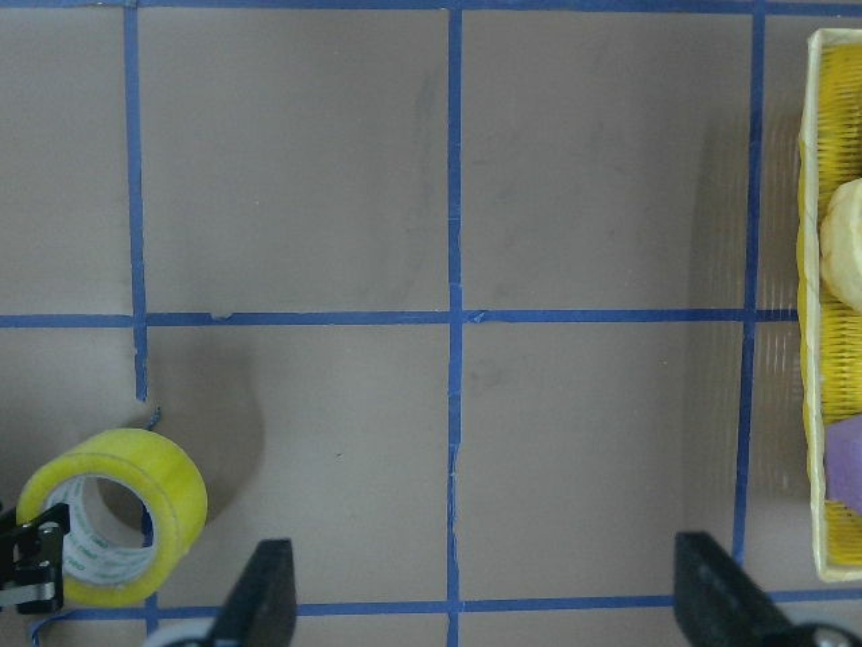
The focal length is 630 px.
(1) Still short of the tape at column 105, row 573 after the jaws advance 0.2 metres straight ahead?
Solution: yep
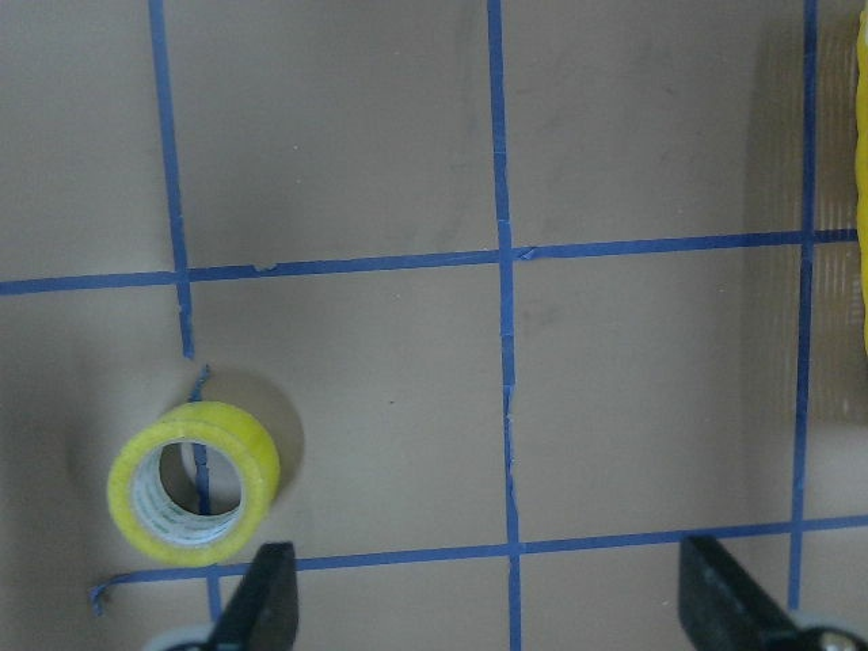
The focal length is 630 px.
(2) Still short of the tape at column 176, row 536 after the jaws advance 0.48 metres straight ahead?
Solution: nope
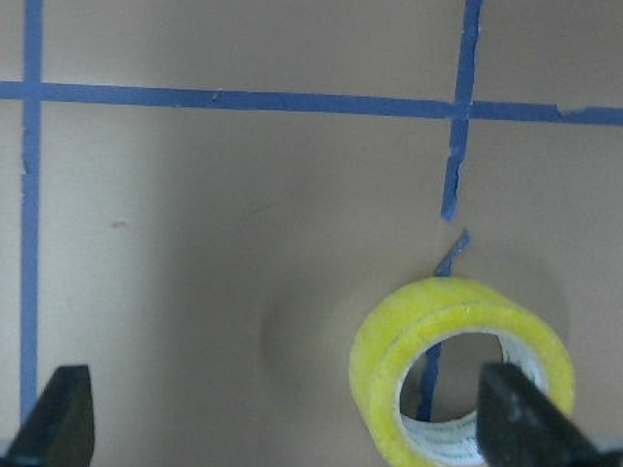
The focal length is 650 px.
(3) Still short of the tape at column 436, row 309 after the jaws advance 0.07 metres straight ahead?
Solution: yep
